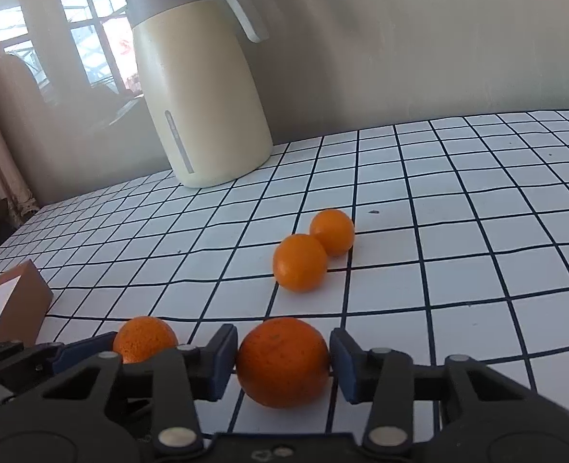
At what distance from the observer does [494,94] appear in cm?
40.7

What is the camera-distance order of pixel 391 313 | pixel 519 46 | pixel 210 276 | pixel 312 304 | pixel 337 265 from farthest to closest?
pixel 519 46
pixel 210 276
pixel 337 265
pixel 312 304
pixel 391 313

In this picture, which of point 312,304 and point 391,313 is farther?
point 312,304

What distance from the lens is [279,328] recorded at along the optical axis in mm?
133

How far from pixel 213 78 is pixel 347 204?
20.8 centimetres

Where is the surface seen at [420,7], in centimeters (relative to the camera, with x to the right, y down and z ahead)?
(17.4, -29.2, 37.5)

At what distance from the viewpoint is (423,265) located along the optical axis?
0.212m

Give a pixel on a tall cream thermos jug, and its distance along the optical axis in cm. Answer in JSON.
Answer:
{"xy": [197, 81], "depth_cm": 36.2}

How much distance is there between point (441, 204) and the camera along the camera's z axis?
262 mm

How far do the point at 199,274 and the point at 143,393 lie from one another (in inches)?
7.63

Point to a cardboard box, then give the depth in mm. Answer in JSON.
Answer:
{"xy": [16, 303], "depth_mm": 244}

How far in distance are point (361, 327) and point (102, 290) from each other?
0.770ft

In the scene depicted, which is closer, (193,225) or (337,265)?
(337,265)

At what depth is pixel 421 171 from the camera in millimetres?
315

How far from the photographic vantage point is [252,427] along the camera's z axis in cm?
15.1

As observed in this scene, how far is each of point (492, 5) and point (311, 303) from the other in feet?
1.474

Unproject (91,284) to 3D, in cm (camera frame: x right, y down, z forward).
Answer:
(-18.9, 4.9, 31.3)

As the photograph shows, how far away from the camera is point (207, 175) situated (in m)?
0.411

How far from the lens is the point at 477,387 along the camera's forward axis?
0.074 m
